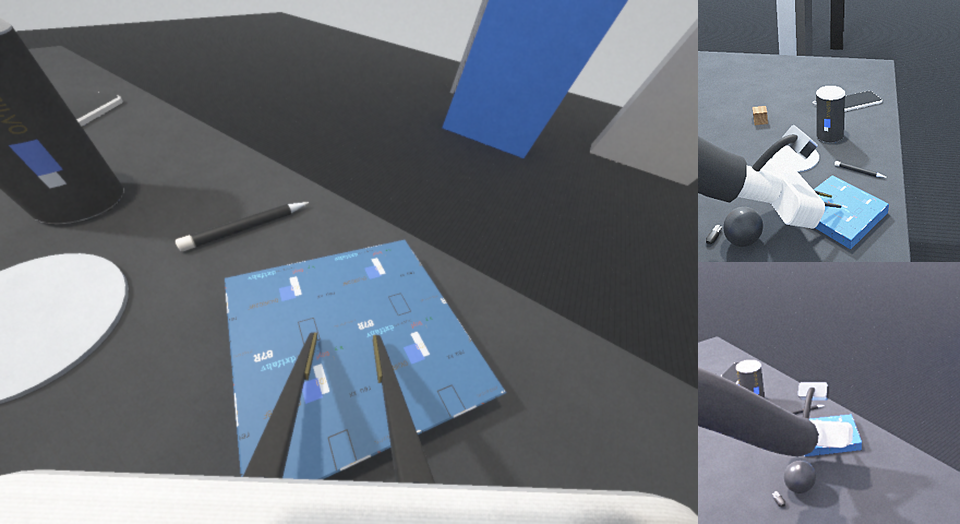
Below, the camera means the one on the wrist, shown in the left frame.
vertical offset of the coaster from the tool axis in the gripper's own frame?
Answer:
up by 0.1 cm
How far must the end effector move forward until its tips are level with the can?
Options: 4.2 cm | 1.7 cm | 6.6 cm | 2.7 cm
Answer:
6.6 cm
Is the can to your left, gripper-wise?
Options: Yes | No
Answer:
Yes
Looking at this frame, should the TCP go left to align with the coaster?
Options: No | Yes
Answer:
Yes
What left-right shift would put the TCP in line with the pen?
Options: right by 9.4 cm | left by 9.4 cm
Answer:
left by 9.4 cm
